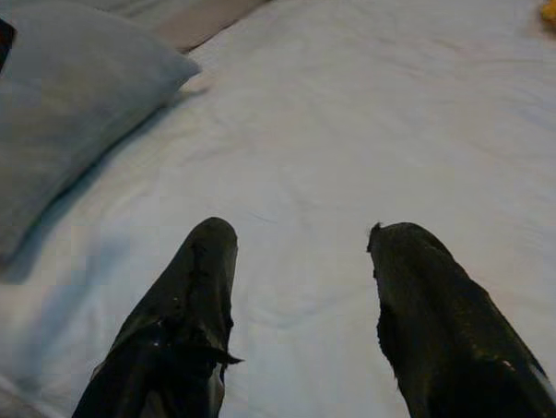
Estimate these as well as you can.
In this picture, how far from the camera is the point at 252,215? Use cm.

38.7

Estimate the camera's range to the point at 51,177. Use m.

0.373

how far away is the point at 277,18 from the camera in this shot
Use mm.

958

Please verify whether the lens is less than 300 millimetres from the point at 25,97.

No

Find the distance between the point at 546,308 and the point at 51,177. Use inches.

17.8

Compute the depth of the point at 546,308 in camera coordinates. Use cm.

27.3

